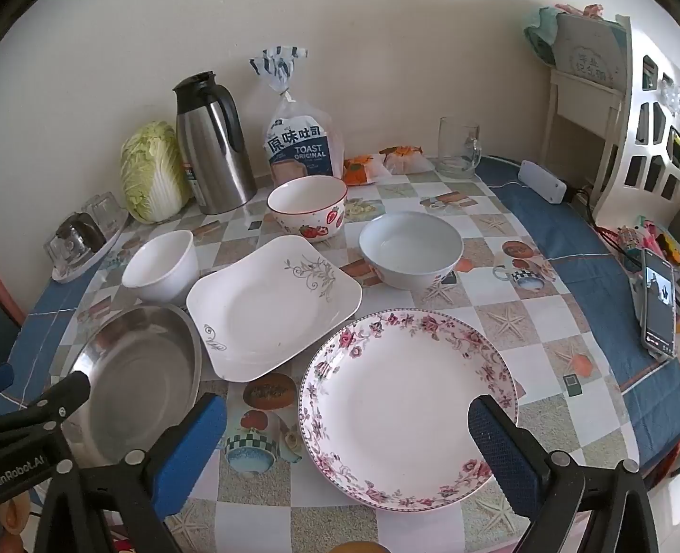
Of the surface at (299,244) and the surface at (188,358), is the latter farther from the camera? Answer: No
The surface at (452,178) is less than 400 millimetres from camera, true? Answer: No
Depth estimate for the surface at (554,138), please. I need it in millimeters. Digits only. Answer: 536
Next: the surface at (308,286) or the surface at (474,445), which is closer to the camera? Answer: surface at (474,445)
If you measured straight from the surface at (188,358) to the surface at (554,138) with a ruler, what would you get? I need it in millimeters. Digits only. Answer: 881
Need depth of the surface at (318,131) from the camera. I need it in millimeters. Digits only. Answer: 447
how far is the surface at (299,244) from the surface at (452,178) in real life
I need it in millimeters. Digits only. Answer: 360
